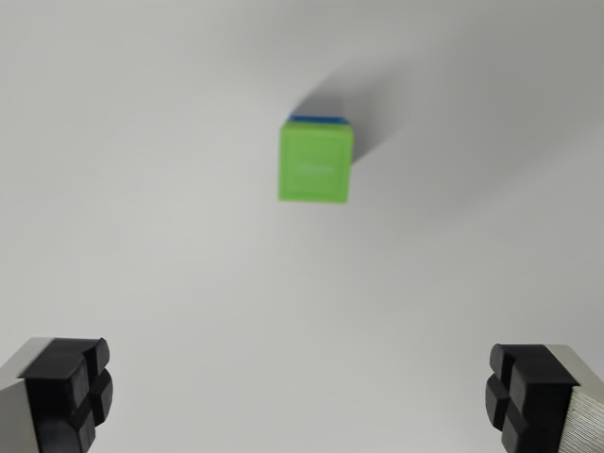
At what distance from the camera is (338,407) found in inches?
21.56

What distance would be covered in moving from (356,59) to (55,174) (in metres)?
0.309

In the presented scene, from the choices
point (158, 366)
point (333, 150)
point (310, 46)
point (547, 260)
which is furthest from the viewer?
point (158, 366)

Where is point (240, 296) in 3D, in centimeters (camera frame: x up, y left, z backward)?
(-7.3, 7.3, -50.7)

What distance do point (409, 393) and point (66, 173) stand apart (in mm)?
429

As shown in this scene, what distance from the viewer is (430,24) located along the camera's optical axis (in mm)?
424

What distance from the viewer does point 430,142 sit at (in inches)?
17.94

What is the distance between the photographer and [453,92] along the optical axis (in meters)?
0.442

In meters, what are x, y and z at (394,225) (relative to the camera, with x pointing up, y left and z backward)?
(0.003, -0.087, -0.481)

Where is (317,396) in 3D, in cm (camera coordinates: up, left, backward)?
(-19.2, -1.0, -54.3)

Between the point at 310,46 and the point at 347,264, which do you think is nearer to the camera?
the point at 310,46

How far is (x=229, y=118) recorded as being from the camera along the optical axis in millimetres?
452

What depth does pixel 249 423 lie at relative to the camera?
21.86 inches

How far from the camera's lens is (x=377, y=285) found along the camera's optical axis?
0.501m

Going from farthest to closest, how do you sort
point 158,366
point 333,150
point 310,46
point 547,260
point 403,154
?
point 158,366 > point 547,260 > point 403,154 > point 310,46 > point 333,150

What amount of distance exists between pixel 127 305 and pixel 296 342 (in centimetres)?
18.5

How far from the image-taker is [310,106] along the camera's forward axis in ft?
1.467

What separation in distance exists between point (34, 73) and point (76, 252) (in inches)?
6.93

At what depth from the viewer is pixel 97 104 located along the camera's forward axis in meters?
0.449

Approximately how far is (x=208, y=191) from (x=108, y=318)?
0.183 meters

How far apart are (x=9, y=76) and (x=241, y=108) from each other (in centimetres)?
21.3

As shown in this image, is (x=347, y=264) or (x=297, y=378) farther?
(x=297, y=378)

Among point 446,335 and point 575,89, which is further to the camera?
point 446,335
